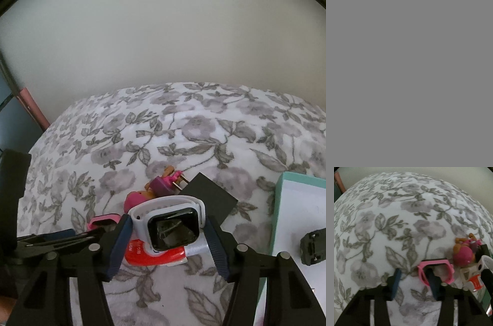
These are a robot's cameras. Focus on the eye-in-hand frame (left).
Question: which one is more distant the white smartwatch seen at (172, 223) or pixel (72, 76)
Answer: Pixel (72, 76).

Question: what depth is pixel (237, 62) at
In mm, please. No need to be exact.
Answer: Approximately 297 millimeters.

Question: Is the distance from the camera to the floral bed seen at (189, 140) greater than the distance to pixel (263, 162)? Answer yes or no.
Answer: Yes.

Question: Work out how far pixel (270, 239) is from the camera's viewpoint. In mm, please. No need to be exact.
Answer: Approximately 118 millimeters.

